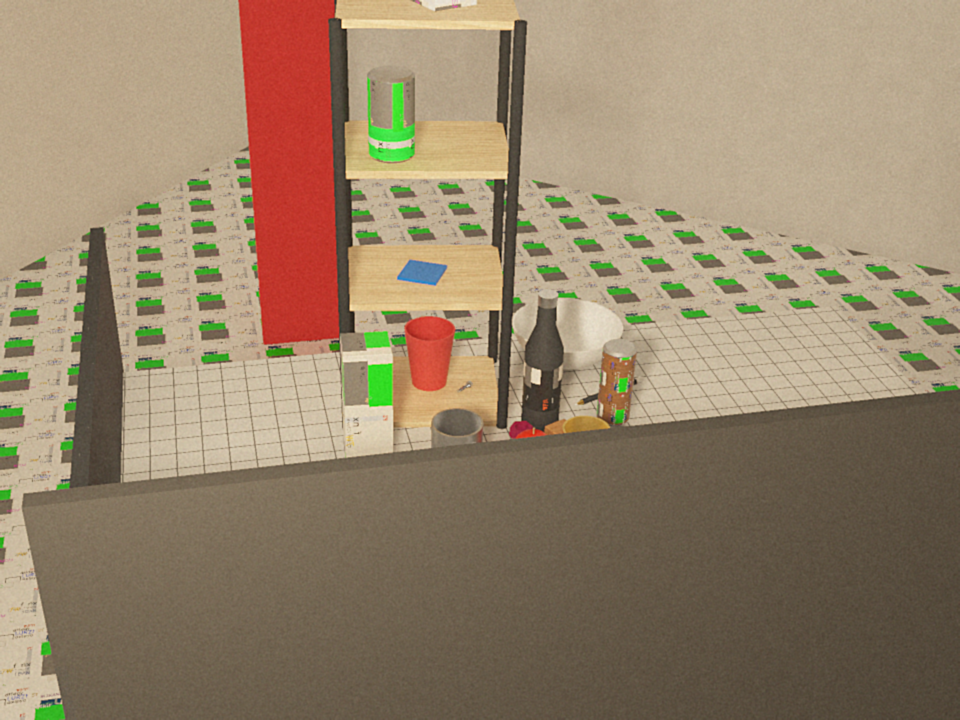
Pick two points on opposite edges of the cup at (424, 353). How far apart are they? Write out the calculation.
Actual size ≈ 6.7 cm
Opposite edges: (408, 353), (450, 353)
Size in pixels = 450 - 408 = 42 px
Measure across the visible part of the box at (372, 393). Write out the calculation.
Actual size ≈ 7.3 cm
Opposite edges: (342, 394), (392, 393)
Size in pixels = sqrt((392 - 342)^2 + (394 - 393)^2) = 50 px
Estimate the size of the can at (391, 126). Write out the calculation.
Actual size ≈ 13.2 cm
Opposite edges: (391, 65), (391, 162)
Size in pixels = 162 - 65 = 97 px
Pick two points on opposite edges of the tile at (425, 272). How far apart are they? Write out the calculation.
Actual size ≈ 6.3 cm
Opposite edges: (402, 269), (442, 275)
Size in pixels = sqrt((442 - 402)^2 + (275 - 269)^2) = 40 px
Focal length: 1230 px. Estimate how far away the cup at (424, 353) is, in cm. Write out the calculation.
Distance from the camera = focal length * actual size / size in pixels = 1230 * 6.7 / 42 = 196.2 cm
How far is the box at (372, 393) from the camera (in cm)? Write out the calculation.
Distance from the camera = focal length * actual size / size in pixels = 1230 * 7.3 / 50 = 179.6 cm
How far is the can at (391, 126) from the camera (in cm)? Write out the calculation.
Distance from the camera = focal length * actual size / size in pixels = 1230 * 13.2 / 97 = 167.4 cm
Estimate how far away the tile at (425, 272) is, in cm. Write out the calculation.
Distance from the camera = focal length * actual size / size in pixels = 1230 * 6.3 / 40 = 193.7 cm
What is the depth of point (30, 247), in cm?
437.1
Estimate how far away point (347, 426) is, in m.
1.79
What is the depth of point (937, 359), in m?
4.00
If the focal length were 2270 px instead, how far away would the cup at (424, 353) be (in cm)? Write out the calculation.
Distance from the camera = focal length * actual size / size in pixels = 2270 * 6.7 / 42 = 362.1 cm
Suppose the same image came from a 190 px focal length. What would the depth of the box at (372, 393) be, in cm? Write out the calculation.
Distance from the camera = focal length * actual size / size in pixels = 190 * 7.3 / 50 = 27.7 cm
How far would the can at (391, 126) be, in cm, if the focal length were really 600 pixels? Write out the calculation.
Distance from the camera = focal length * actual size / size in pixels = 600 * 13.2 / 97 = 81.6 cm
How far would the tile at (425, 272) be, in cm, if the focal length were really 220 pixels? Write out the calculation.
Distance from the camera = focal length * actual size / size in pixels = 220 * 6.3 / 40 = 34.6 cm
